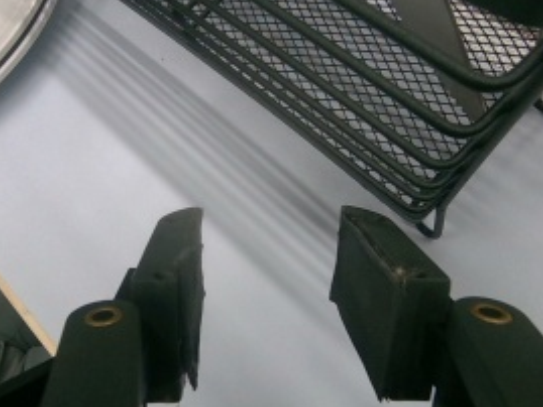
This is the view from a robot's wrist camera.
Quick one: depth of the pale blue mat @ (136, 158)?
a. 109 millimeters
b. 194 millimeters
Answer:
b. 194 millimeters
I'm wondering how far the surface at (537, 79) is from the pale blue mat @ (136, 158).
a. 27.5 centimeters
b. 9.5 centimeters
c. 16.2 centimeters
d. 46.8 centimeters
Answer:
c. 16.2 centimeters
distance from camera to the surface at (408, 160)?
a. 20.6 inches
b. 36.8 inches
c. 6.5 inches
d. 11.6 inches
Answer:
c. 6.5 inches
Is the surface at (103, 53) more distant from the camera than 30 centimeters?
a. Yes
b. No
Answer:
b. No
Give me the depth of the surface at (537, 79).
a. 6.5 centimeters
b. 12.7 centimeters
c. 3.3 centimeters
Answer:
a. 6.5 centimeters
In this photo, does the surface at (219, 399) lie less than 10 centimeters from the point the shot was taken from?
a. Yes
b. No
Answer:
b. No
